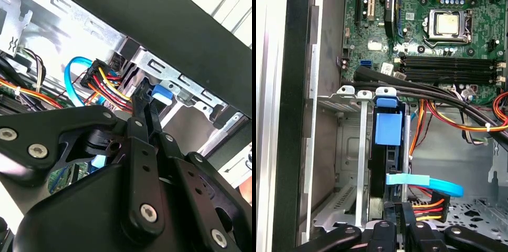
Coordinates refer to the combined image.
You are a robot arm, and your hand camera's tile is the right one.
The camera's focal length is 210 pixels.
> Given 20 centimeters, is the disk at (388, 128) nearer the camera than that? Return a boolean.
True
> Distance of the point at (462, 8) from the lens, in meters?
0.311 meters
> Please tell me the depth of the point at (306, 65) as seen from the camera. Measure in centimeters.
16.2 centimeters
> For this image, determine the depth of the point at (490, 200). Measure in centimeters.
31.4 centimeters
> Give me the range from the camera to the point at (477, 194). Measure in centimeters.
31.8 centimeters
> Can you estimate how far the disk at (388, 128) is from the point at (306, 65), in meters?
0.082 meters
